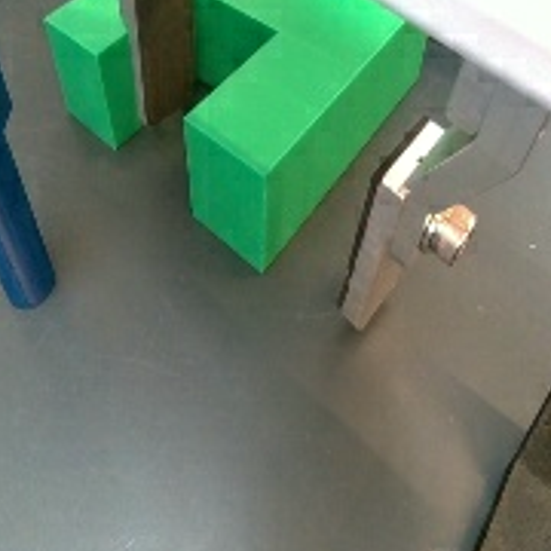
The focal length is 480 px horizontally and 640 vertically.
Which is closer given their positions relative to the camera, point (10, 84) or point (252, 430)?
point (252, 430)

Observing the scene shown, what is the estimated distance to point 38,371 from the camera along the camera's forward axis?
127 mm

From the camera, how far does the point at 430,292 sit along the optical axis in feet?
0.482

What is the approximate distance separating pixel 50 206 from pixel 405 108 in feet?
0.441

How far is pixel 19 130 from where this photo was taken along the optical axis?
0.581 feet

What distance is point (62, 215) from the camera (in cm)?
15.6

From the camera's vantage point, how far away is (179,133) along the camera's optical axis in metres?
0.179

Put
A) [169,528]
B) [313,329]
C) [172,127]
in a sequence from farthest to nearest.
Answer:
[172,127]
[313,329]
[169,528]

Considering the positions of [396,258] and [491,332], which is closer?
[396,258]

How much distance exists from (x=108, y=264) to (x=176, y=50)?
0.062 m

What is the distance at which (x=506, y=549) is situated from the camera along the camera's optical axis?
0.106 meters

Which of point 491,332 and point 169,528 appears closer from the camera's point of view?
point 169,528

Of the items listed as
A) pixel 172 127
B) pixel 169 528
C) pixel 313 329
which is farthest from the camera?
pixel 172 127

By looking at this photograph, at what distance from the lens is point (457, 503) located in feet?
0.383

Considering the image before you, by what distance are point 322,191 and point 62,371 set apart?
0.301 ft

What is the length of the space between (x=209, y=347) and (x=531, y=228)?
0.351ft

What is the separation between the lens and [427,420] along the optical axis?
12.7 centimetres

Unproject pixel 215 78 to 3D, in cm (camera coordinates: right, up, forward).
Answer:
(-2.4, 5.9, 18.9)

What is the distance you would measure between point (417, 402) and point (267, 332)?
1.65 inches

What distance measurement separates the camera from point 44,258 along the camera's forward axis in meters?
0.134

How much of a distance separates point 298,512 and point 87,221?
0.097 metres

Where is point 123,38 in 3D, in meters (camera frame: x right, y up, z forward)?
(-0.051, 0.060, 0.157)

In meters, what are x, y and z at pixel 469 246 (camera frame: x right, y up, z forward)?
(0.060, 0.007, 0.157)
